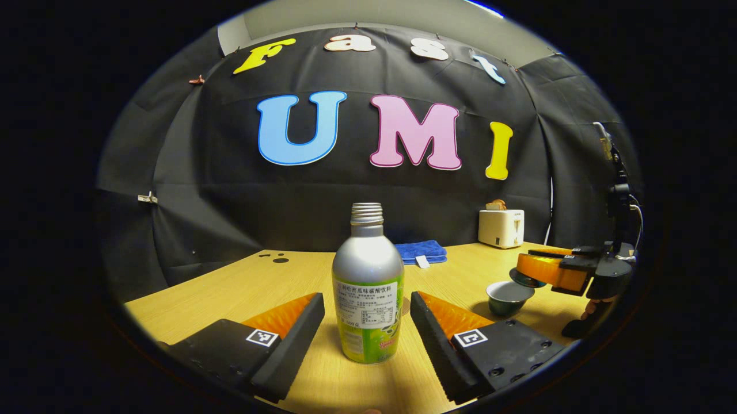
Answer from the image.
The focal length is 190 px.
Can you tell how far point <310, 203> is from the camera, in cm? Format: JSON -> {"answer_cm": 53.3}
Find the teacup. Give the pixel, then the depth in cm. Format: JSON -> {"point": [509, 296], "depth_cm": 17.6}
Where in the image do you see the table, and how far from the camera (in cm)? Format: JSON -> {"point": [242, 287], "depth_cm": 27.7}
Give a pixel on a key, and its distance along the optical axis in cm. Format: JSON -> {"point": null, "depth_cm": null}
